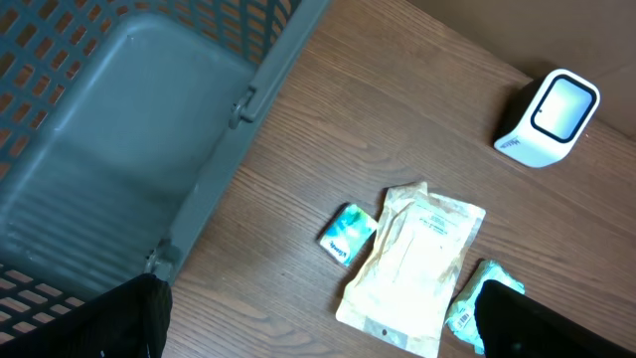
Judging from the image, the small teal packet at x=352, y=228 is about 7.3 cm long.
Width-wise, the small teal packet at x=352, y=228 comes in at 5.1 cm.
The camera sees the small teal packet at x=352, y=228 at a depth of 44.0 cm.
